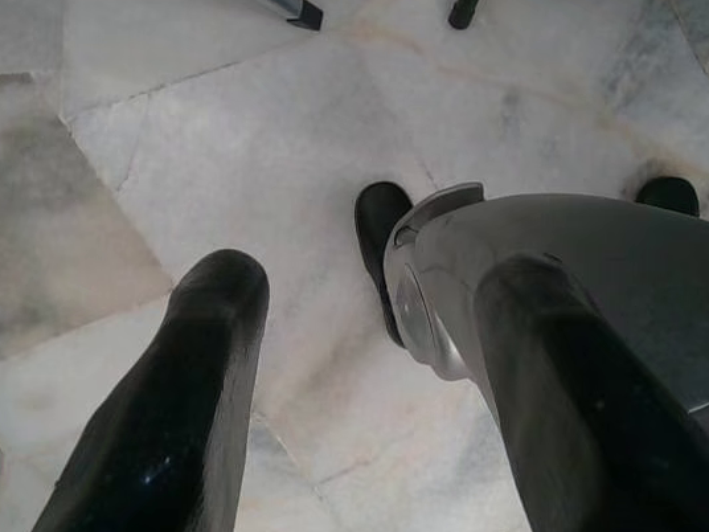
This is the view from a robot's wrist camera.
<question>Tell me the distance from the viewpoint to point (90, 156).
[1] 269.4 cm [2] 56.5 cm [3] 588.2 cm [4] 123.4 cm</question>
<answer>[2]</answer>
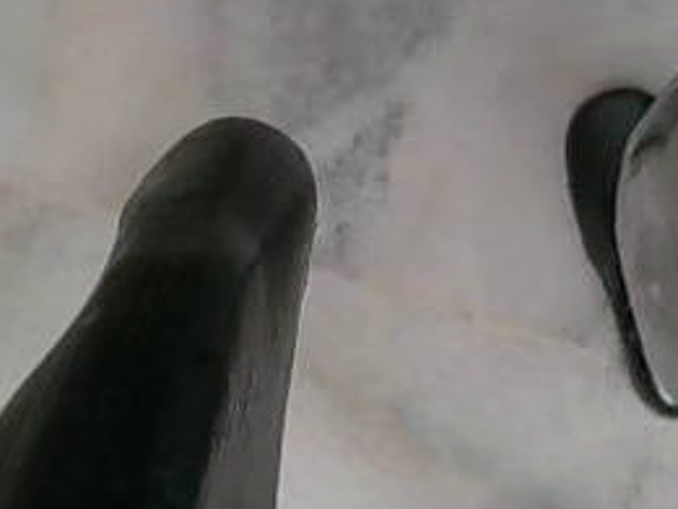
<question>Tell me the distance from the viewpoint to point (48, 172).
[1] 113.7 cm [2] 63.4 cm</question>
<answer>[2]</answer>
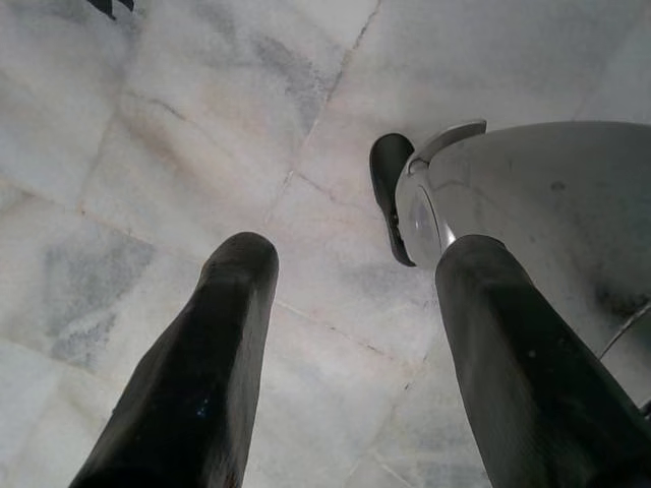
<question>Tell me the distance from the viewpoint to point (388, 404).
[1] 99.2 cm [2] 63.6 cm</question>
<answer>[2]</answer>
